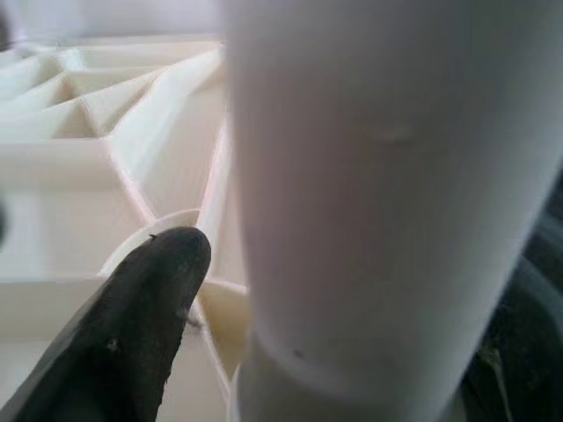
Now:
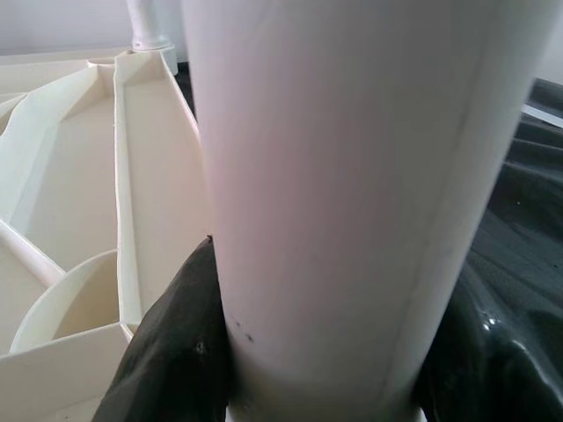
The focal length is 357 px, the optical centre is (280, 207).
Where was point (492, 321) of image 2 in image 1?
moved
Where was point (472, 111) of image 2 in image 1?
out of view
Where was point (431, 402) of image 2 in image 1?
on the gripper
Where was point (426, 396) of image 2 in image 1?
on the gripper
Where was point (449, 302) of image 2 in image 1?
on the gripper
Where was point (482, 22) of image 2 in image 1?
out of view
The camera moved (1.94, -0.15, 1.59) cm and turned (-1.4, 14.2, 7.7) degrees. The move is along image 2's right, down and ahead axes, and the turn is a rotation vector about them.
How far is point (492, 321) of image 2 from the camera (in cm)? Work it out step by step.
Same point in image 1: it moved, so can't triangulate
Depth ≈ 5.7 cm
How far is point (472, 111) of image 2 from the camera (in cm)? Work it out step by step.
Same point in image 1: out of view, so can't triangulate
Depth ≈ 4.7 cm
